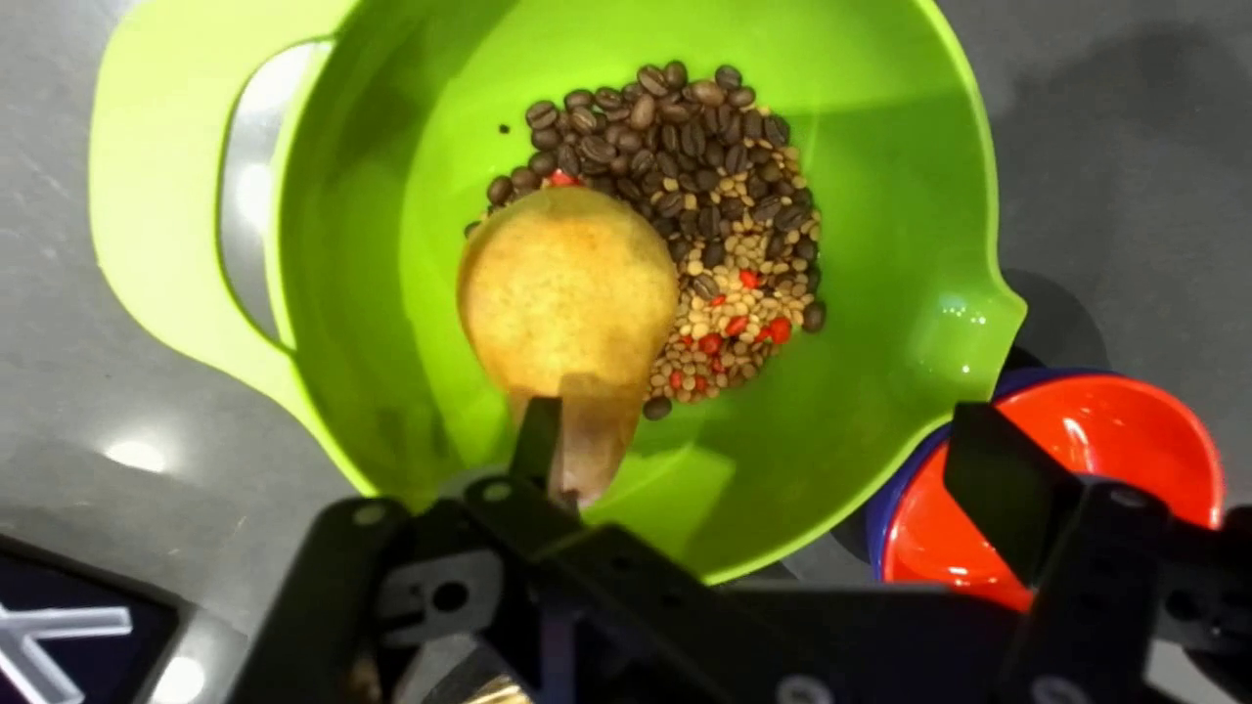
Keeping the yellow-brown pear where it is, which way must the handle be moved to reach it, right or left? -> Right.
Direction check: does moving the handle to the green bowl near (758, 465) mean going left or right in the image? -> Right.
To end up at the handle, does the green bowl near (758, 465) have to move farther from the camera or closer to it? -> Closer.
To put the handle at the green bowl near (758, 465), which way in the frame must it move? Answer with up or down. -> Down.
Is the 10 cm opening of the gripper too small for the yellow-brown pear? (yes/no) -> No.
Which direction in the image, down or up, should the yellow-brown pear be moved toward the green bowl near (758, 465)? -> Down.
